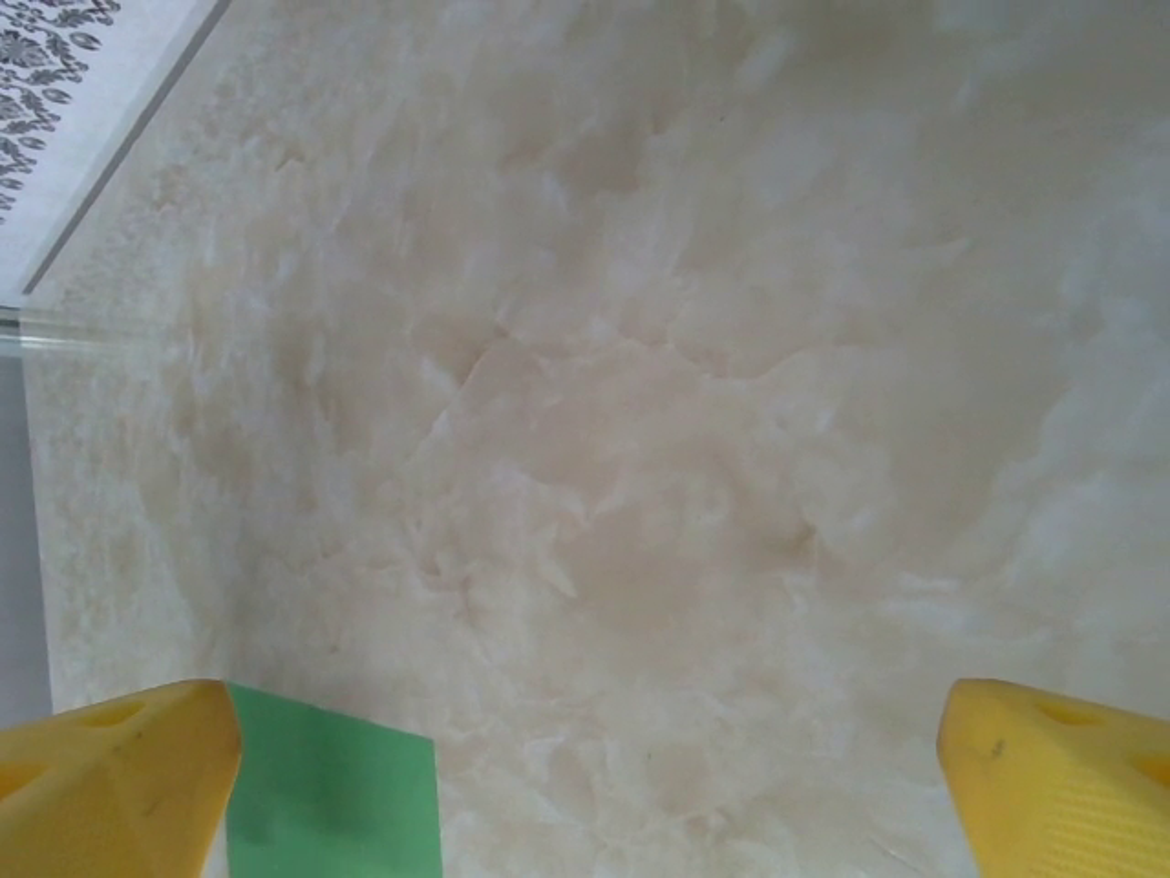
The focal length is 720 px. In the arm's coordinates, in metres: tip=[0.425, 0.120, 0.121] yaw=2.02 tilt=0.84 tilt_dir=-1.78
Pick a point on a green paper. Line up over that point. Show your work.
Green paper: at (335, 796)
Where the gripper would land: (881, 596)
Error right in the image ~ -0.248 m
Error up in the image ~ -0.123 m
Image right, in the arm's axes = (cos(yaw), sin(yaw)) = (cos(2.02), sin(2.02)) = (-0.434, 0.901)
Image up, in the arm's axes = (-sin(yaw), cos(yaw)) = (-0.901, -0.434)
Move = error right * image right + error up * image up = -0.248 * (-0.434, 0.901) + (-0.123) * (-0.901, -0.434) = (0.218, -0.170) m
New position = tip + move = (0.425, 0.120) + (0.218, -0.170) = (0.643, -0.050) m
Length of the move = sqrt(0.218**2 + (-0.170)**2) = 0.276 m
Already lined up (within 0.02 m)? 0.276 >= 0.02, so no
